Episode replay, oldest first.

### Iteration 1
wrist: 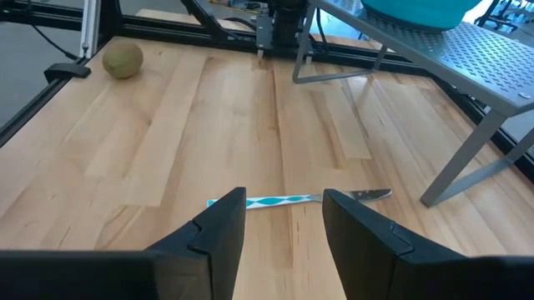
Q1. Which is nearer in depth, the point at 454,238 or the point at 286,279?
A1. point at 286,279

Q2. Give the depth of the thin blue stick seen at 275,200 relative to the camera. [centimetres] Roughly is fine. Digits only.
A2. 30


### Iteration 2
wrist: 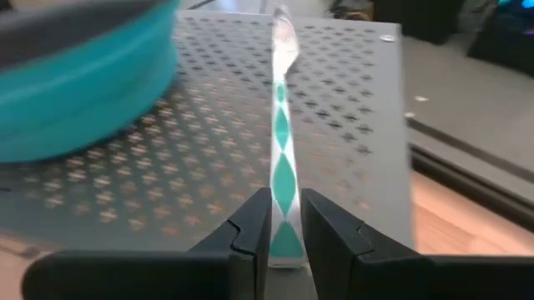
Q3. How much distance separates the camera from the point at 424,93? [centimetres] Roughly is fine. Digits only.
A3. 164

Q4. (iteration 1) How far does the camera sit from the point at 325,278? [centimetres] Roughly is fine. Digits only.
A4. 25

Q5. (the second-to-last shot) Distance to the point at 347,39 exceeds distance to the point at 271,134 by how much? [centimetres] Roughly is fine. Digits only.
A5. 28

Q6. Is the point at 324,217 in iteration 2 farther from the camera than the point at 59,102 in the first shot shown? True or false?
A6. false

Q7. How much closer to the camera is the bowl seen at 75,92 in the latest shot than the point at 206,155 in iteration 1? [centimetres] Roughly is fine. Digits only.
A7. 24

